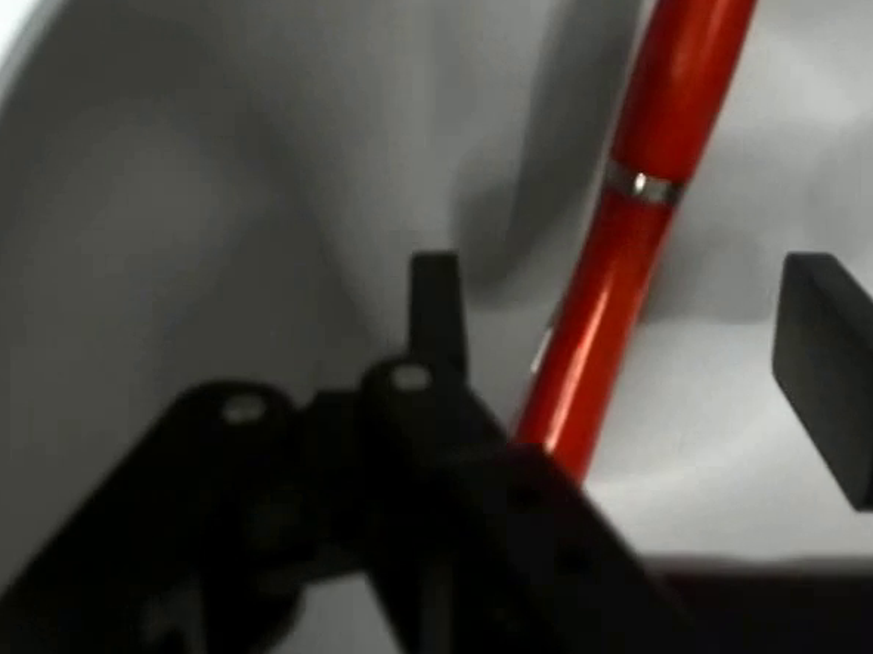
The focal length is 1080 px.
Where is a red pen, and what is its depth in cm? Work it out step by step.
Location: (686, 47)
Endpoints: (622, 108), (707, 138)
Apparent size = sqrt((707 - 622)^2 + (138 - 108)^2) = 90 px
Real size ≈ 1.2 cm
Depth = focal length * real size / apparent size = 1080 * 1.2 / 90 = 14.4 cm
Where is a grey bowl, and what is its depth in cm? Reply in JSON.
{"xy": [161, 151], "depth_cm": 12.8}
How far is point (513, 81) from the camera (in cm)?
16.5
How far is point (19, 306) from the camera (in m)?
0.114
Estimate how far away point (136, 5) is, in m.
0.103
